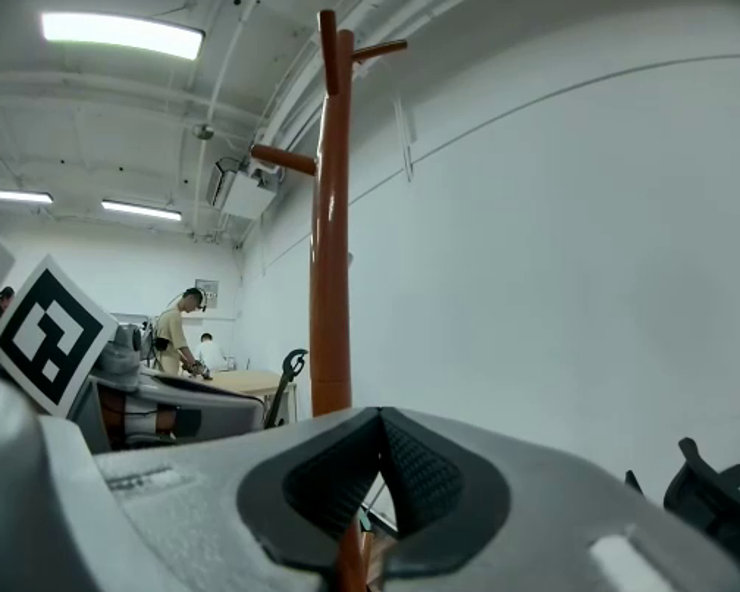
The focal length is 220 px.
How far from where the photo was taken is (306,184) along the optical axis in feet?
7.38

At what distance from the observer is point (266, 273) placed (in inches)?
115.64

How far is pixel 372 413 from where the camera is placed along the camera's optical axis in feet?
0.33

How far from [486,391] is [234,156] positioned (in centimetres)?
348.4

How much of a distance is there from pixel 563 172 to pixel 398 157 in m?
0.93

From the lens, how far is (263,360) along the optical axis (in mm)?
2775

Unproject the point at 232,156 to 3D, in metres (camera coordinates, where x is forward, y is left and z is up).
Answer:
(2.347, 1.799, 1.799)

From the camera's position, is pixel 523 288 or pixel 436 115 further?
pixel 436 115

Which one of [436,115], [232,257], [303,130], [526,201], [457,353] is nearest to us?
[526,201]

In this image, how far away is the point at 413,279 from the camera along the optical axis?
108.2 cm

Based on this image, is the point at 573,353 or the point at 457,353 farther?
the point at 457,353

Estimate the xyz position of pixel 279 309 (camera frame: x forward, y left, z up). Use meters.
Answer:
(2.435, 1.029, -0.152)

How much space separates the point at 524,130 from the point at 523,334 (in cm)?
84.0

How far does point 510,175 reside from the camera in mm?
736

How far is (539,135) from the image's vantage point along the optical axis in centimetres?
62.9

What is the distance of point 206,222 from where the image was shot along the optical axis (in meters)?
3.58

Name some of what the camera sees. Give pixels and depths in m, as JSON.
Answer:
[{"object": "pole", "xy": [335, 210], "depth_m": 0.178}]

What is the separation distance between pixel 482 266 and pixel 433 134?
0.82 meters
